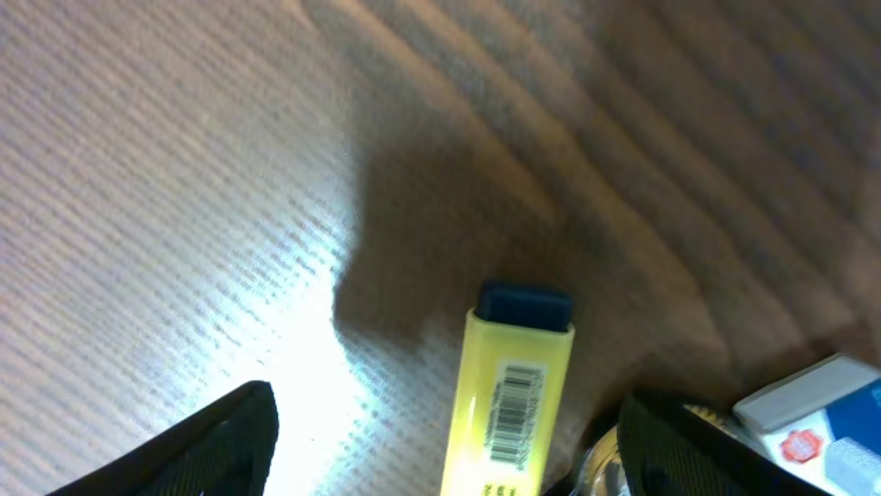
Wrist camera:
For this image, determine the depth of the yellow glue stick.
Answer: 4.2 inches
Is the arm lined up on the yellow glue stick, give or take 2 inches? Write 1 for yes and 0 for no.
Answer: 1
